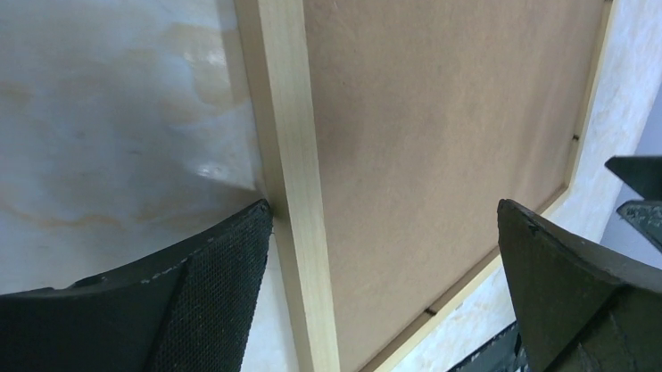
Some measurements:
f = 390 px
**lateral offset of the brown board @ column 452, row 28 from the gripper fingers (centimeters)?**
3.5 cm right

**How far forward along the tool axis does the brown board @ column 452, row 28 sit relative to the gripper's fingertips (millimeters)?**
99 mm

